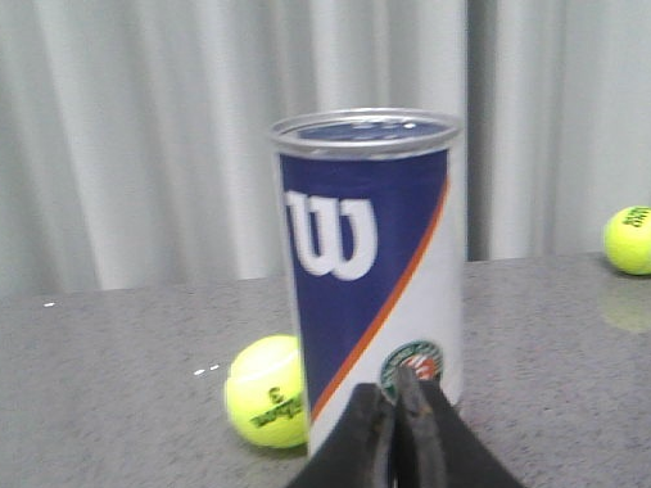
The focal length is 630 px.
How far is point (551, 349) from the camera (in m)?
0.492
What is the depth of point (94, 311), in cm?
59.4
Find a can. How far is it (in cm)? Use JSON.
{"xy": [375, 244], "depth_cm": 22.3}
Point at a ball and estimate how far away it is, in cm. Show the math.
Pixel: (265, 384)
Edge pixels: (260, 339), (268, 446)
Size in pixels = √((268 − 260)² + (446 − 339)²) = 107 px
Physical size ≈ 6.4 cm
Depth = focal length × physical size ÷ size in pixels = 630 × 6.4 ÷ 107 = 37.7 cm
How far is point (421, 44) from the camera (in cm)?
59.5
